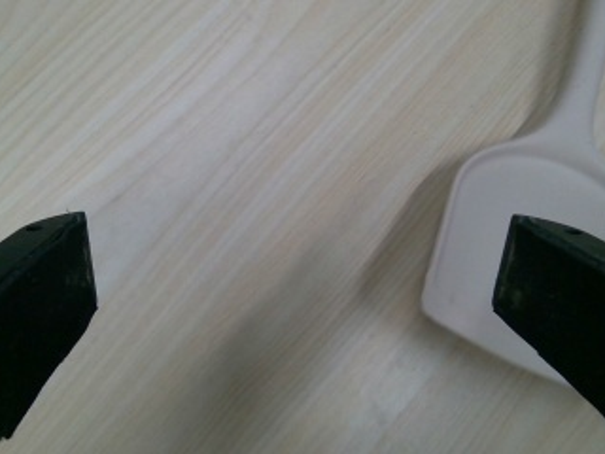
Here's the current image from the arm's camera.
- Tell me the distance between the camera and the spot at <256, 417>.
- Somewhere near 15.9 centimetres.
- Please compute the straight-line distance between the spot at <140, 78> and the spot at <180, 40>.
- Looks like 2.6 centimetres.
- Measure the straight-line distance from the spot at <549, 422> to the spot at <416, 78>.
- They're about 15.7 centimetres apart.
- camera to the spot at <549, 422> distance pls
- About 17.2 centimetres.
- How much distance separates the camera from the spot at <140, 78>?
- It's roughly 18.2 centimetres from the lens.
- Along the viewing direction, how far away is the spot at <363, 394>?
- Maybe 16.6 centimetres.
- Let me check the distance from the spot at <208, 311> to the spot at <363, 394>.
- Just about 7.0 centimetres.
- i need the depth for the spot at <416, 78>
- Estimated at 19.8 centimetres.
